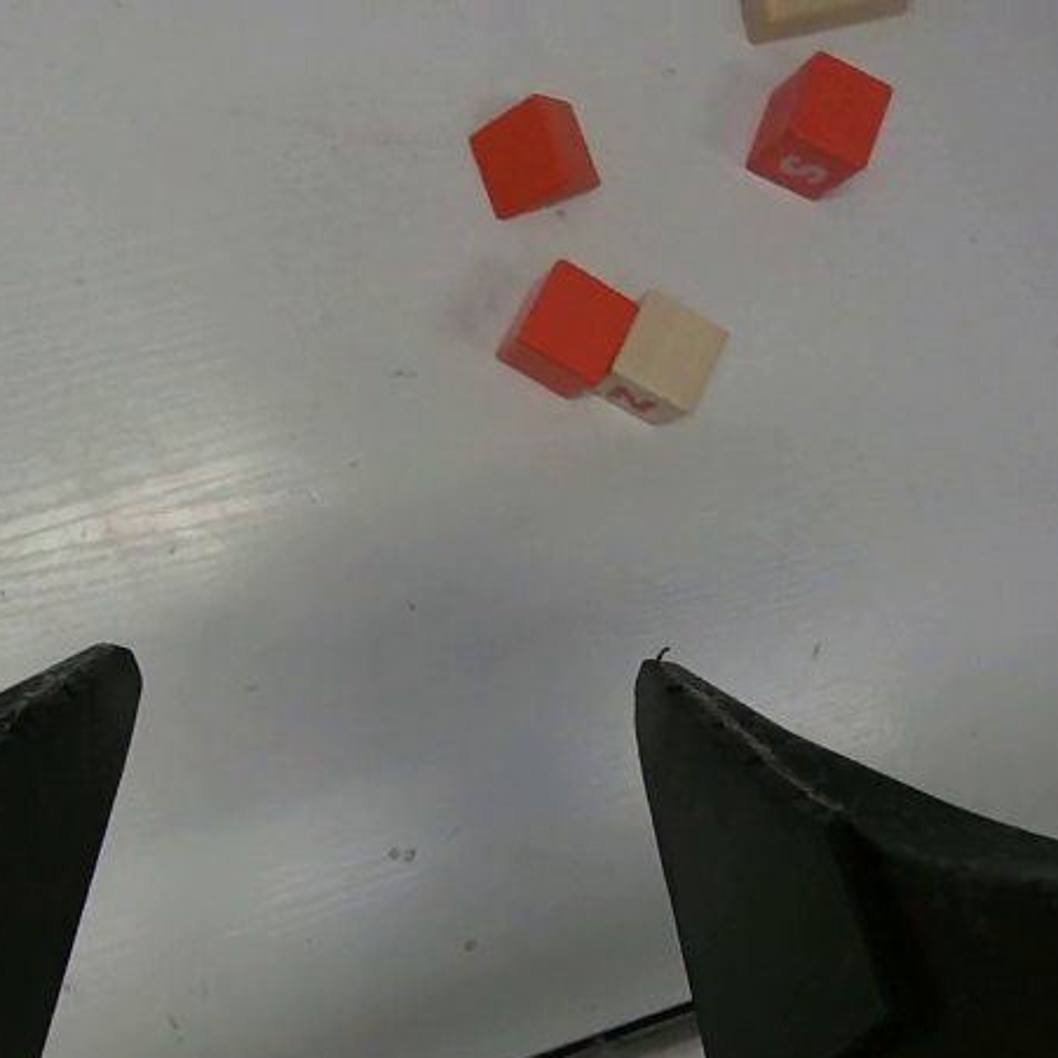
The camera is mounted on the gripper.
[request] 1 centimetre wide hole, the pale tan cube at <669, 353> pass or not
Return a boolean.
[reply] False
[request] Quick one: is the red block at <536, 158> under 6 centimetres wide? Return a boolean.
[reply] True
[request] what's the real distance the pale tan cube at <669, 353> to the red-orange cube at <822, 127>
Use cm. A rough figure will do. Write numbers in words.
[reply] Nine centimetres.
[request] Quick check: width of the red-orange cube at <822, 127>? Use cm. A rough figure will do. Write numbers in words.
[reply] Four centimetres.
